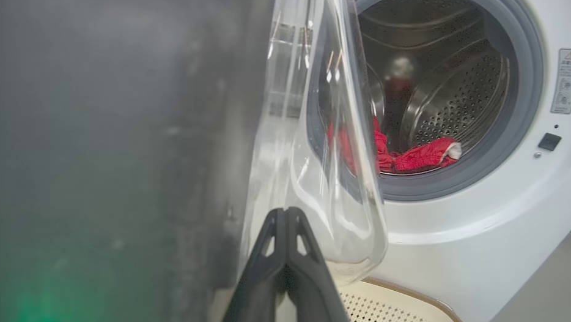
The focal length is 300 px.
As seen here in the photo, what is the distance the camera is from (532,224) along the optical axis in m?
0.445

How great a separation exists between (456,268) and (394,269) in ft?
0.363

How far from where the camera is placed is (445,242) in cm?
50.4

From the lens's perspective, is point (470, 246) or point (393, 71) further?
point (393, 71)

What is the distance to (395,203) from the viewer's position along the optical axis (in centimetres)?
53.0

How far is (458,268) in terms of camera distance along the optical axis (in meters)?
0.511

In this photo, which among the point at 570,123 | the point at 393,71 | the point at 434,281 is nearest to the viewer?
the point at 570,123

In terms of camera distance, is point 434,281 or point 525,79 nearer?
point 525,79

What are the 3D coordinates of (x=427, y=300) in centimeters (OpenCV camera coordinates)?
(27.3, 26.7, 54.6)

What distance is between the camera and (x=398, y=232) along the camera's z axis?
544 millimetres

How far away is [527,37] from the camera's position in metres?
0.387

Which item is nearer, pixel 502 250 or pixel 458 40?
pixel 502 250

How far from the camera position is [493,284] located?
19.48 inches

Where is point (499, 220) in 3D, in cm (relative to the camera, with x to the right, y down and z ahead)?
(34.6, 9.5, 46.8)

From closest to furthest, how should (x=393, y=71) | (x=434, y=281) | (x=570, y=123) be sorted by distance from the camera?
(x=570, y=123) < (x=434, y=281) < (x=393, y=71)

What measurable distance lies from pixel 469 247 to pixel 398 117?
37.7 centimetres

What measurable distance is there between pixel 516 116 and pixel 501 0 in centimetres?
15.5

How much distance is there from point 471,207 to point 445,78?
36.9cm

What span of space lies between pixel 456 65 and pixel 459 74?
0.073ft

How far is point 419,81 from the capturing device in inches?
29.61

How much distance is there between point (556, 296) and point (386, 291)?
69.2 centimetres

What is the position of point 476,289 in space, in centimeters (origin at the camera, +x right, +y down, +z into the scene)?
(34.4, 23.1, 51.0)

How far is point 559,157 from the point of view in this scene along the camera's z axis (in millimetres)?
411
